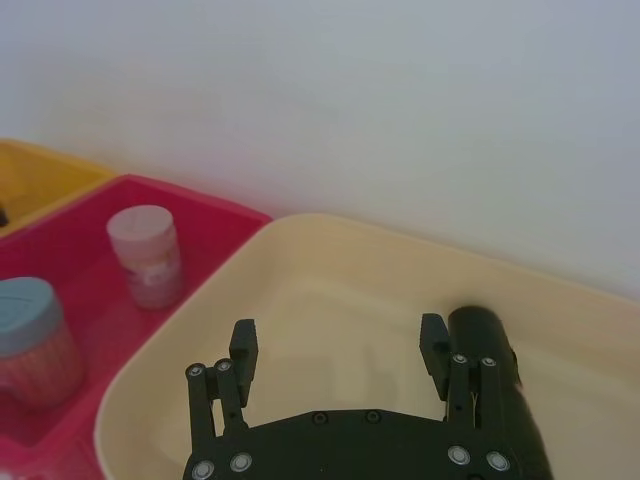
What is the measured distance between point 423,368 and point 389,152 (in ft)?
0.569

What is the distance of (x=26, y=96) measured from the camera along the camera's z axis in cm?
46.8

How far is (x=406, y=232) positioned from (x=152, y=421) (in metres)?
0.244

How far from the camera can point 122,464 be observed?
0.632 feet

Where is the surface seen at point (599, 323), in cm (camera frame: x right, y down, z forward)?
(19.8, 6.0, 27.8)

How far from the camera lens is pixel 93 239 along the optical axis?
376 mm

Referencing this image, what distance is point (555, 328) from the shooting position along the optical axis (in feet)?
0.963

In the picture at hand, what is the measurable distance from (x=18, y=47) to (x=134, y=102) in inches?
5.80

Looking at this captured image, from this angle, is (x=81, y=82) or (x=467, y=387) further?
(x=81, y=82)

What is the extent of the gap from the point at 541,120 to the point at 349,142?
0.143m

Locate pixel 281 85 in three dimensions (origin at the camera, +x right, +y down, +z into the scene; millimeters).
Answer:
(-34, -131, 331)

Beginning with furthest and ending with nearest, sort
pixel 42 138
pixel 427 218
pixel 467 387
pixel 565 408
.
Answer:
1. pixel 42 138
2. pixel 427 218
3. pixel 565 408
4. pixel 467 387

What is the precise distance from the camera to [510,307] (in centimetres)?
30.1

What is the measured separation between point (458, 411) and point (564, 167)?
0.695 ft

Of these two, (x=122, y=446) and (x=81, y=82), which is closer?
(x=122, y=446)

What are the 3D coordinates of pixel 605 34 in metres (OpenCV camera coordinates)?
(0.160, -0.116, 0.219)

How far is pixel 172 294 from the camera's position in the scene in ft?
1.118

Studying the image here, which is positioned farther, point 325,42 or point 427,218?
point 427,218

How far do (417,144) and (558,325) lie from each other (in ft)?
0.568

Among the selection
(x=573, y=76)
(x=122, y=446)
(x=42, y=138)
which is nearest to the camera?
(x=122, y=446)

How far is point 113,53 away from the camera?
38.8 cm

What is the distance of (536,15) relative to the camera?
0.229 m

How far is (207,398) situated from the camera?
0.135 meters
